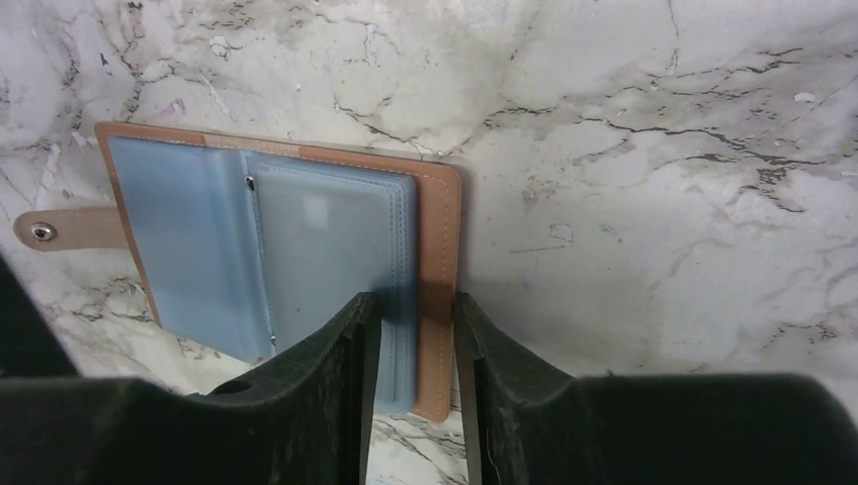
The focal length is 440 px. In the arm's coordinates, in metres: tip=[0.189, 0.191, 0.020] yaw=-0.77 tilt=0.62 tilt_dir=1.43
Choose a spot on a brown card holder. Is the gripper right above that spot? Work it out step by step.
Brown card holder: pixel (87, 227)
Spot straight below the gripper: (416, 300)
Gap right in the image ≈ -0.181 m
Gap up in the image ≈ 0.001 m
Image right, in the arm's axes = (cos(yaw), sin(yaw)) = (cos(-0.77), sin(-0.77)) = (0.718, -0.696)
Image up, in the arm's axes = (-sin(yaw), cos(yaw)) = (0.696, 0.718)
Move = gap right × image right + gap up × image up = -0.181 × (0.718, -0.696) + 0.001 × (0.696, 0.718) = (-0.129, 0.127) m
New position = tip + move = (0.189, 0.191) + (-0.129, 0.127) = (0.060, 0.318) m
Distance to move = √((-0.129)² + 0.127²) = 0.181 m
Lined up (within 0.02 m)? 0.181 ≥ 0.02, so no
